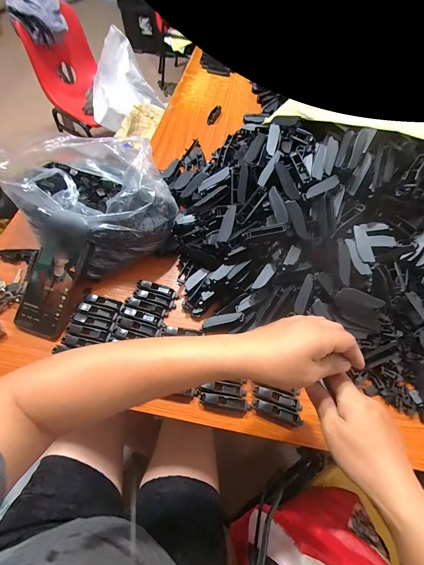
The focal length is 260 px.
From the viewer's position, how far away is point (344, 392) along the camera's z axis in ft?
0.846

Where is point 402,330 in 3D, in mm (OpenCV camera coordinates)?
(311, 78, 421)

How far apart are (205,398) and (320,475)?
426mm

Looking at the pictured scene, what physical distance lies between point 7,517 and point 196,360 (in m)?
0.464

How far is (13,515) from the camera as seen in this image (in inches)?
15.91

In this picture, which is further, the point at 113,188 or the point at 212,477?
the point at 113,188

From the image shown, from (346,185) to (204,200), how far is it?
0.779 feet

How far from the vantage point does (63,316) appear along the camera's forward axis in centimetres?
42.1

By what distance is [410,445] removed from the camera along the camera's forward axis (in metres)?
0.376

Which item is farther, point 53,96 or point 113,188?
point 53,96

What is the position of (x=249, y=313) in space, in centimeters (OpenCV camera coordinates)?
(6.2, 5.1, 42.9)

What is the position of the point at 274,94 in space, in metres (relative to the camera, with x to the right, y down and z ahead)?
(0.190, -0.566, 0.778)

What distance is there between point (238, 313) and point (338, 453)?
0.224 metres

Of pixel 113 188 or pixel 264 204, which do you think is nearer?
pixel 264 204

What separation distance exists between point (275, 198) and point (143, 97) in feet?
4.349

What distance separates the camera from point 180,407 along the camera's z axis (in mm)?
382

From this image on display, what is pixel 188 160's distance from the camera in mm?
616

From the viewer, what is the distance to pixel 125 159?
446mm

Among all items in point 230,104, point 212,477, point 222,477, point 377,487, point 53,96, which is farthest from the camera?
point 53,96

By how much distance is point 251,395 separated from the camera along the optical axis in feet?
1.287

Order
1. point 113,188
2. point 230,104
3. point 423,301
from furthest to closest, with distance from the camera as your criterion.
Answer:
point 230,104 > point 113,188 > point 423,301

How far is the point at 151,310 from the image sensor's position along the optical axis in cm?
43.1

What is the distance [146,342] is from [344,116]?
0.489 m
